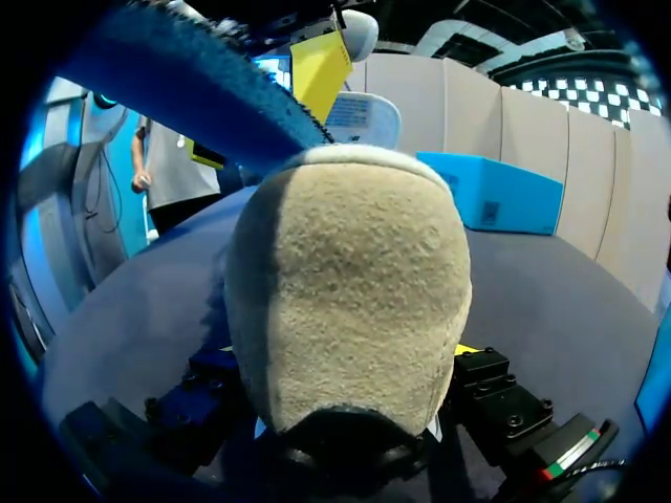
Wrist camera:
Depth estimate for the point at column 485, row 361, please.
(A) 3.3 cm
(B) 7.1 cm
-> B
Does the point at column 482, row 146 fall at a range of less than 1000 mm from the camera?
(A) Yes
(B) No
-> B
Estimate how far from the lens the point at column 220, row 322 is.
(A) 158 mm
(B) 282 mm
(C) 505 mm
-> A
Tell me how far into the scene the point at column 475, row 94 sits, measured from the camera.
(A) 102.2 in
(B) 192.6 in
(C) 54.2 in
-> C
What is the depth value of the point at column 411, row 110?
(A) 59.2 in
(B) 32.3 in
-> A
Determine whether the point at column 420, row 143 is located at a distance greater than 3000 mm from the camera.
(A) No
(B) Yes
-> A
